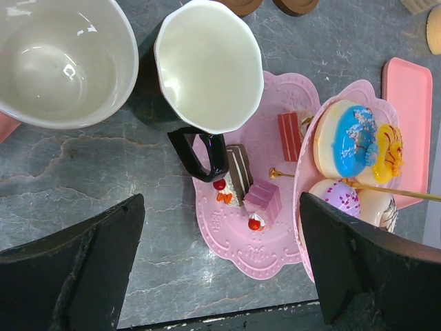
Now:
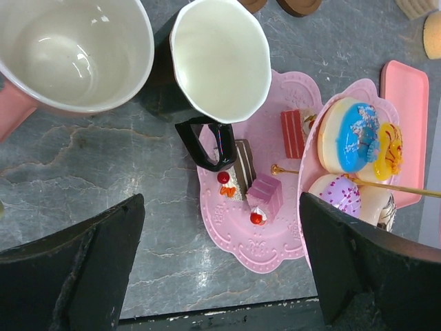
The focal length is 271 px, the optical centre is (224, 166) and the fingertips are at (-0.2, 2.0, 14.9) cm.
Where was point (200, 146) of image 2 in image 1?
[193, 154]
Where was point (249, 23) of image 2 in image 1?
[238, 27]
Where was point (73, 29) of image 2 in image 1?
[59, 39]
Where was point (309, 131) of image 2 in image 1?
[305, 135]
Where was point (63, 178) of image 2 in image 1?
[54, 189]
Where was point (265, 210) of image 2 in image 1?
[263, 216]
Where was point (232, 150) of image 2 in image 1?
[224, 160]
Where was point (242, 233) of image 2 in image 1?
[241, 239]
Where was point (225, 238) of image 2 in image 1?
[223, 245]
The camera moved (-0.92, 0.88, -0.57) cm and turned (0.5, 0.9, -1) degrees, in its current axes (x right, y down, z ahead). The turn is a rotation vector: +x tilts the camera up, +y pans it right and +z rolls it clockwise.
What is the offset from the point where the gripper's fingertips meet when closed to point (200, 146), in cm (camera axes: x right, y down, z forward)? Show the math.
Match in image 1: (193, 154)
Lens distortion: small
Without the rotation = (193, 154) rotated by (-0.5, -0.9, 1) degrees = (189, 156)
Disparity in x = 189 − 200 = -11 px
Pixels from centre = 189 − 224 = -35 px
Depth = (focal length × move right − pixels from centre × move ahead) / disparity = (271 × (-0.92) − (-35) × (-0.57)) / (-11) = (-249.32 − 19.95) / (-11) = -269.27 / (-11) = 24.5 cm
Right of the camera = (x − centre x) × depth / focal length = (200 − 224) × 24.5 / 271 = -2.2 cm
Down from the camera = (y − centre y) × depth / focal length = (146 − 166) × 24.5 / 271 = -1.8 cm
Offset = (right, down, depth) − fingertips = (-2.2, -1.8, 24.5) − (-0.2, 2.0, 14.9) = (-2.0, -3.8, 9.6) cm
Between the fingers? no
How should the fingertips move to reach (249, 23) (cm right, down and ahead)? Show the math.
Match in image 1: (238, 27)
Lens distortion: small
Without the rotation = (238, 27) rotated by (-0.5, -0.9, 1) degrees = (236, 30)
Disparity in x = 236 − 249 = -13 px
Pixels from centre = 236 − 224 = 12 px
Depth = (focal length × move right − pixels from centre × move ahead) / disparity = (271 × (-0.92) − 12 × (-0.57)) / (-13) = (-249.32 − (-6.84)) / (-13) = -242.48 / (-13) = 18.7 cm
Right of the camera = (x − centre x) × depth / focal length = (249 − 224) × 18.7 / 271 = 1.7 cm
Down from the camera = (y − centre y) × depth / focal length = (23 − 166) × 18.7 / 271 = -9.9 cm
Offset = (right, down, depth) − fingertips = (1.7, -9.9, 18.7) − (-0.2, 2.0, 14.9) = (1.9, -11.9, 3.8) cm
Between the fingers? no
